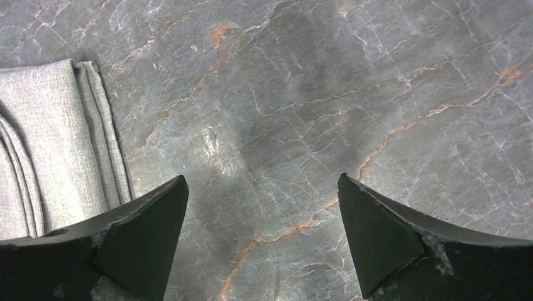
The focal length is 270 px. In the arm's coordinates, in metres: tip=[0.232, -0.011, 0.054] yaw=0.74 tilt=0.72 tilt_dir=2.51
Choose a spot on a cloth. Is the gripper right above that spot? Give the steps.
Cloth: at (63, 181)
Spot straight below the gripper: (274, 162)
Error right in the image ~ -0.175 m
Error up in the image ~ -0.022 m
Image right, in the arm's axes = (cos(yaw), sin(yaw)) = (cos(0.74), sin(0.74)) = (0.738, 0.674)
Image up, in the arm's axes = (-sin(yaw), cos(yaw)) = (-0.674, 0.738)
Move = error right * image right + error up * image up = -0.175 * (0.738, 0.674) + (-0.022) * (-0.674, 0.738) = (-0.114, -0.134) m
Goal = tip + move = (0.232, -0.011) + (-0.114, -0.134) = (0.118, -0.145) m
Distance to move = sqrt((-0.114)**2 + (-0.134)**2) = 0.176 m
Lined up (within 0.02 m)? 0.176 >= 0.02, so no
